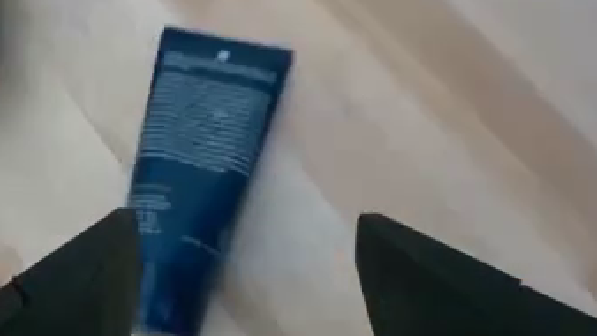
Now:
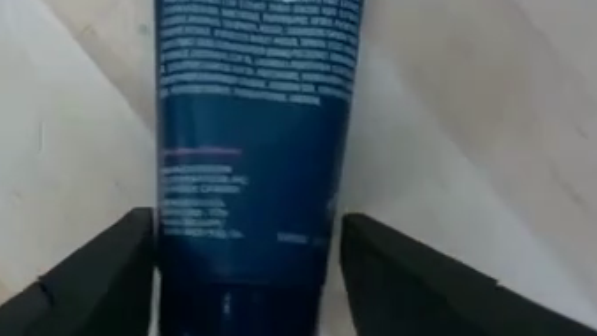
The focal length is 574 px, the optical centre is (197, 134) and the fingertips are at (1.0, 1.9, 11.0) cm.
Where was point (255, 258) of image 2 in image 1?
[168, 247]
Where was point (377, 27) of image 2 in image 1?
[283, 140]
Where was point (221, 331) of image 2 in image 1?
[158, 289]
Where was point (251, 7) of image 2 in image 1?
[198, 117]
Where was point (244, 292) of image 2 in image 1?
[162, 267]
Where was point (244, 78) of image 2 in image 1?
[185, 153]
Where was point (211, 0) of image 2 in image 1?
[175, 110]
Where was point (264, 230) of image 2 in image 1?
[175, 232]
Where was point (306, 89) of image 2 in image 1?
[220, 164]
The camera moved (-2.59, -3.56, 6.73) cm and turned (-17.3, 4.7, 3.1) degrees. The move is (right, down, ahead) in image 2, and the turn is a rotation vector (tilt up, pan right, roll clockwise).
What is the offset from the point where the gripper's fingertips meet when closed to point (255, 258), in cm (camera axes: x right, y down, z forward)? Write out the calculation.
In image 1: (168, 247)
Lens distortion: small
Without the rotation = (168, 247) rotated by (17.3, -4.7, -3.1) degrees = (122, 75)
Parallax in y = 75 - 258 = -183 px
Pixels from centre = 75 - 134 = -59 px
Depth = (focal length · move down - pixels from centre · move ahead) / parallax = (574 · (-3.56) - (-59) · 6.73) / (-183) = (-2043.44 - (-397.07)) / (-183) = -1646.37 / (-183) = 9.0 cm
Right of the camera = (x - centre x) · depth / focal length = (255 - 197) · 9.0 / 574 = 0.9 cm
Down from the camera = (y - centre y) · depth / focal length = (258 - 134) · 9.0 / 574 = 1.9 cm
Offset = (right, down, depth) - fingertips = (0.9, 1.9, 9.0) - (1.0, 1.9, 11.0) = (-0.1, 0.0, -2.0) cm
Would the fingertips close on that exact spot? yes
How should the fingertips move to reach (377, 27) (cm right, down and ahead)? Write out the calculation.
In image 1: (283, 140)
Lens distortion: small
Without the rotation = (283, 140) rotated by (17.3, -4.7, -3.1) degrees = (233, -41)
Parallax in x = 233 - 377 = -144 px
Pixels from centre = 233 - 197 = 36 px
Depth = (focal length · move right - pixels from centre · move ahead) / parallax = (574 · (-2.59) - 36 · 6.73) / (-144) = (-1486.66 - 242.28) / (-144) = -1728.94 / (-144) = 12.0 cm
Right of the camera = (x - centre x) · depth / focal length = (377 - 197) · 12.0 / 574 = 3.8 cm
Down from the camera = (y - centre y) · depth / focal length = (27 - 134) · 12.0 / 574 = -2.2 cm
Offset = (right, down, depth) - fingertips = (3.8, -2.2, 12.0) - (1.0, 1.9, 11.0) = (2.8, -4.1, 1.0) cm
Would the fingertips close on that exact spot? no
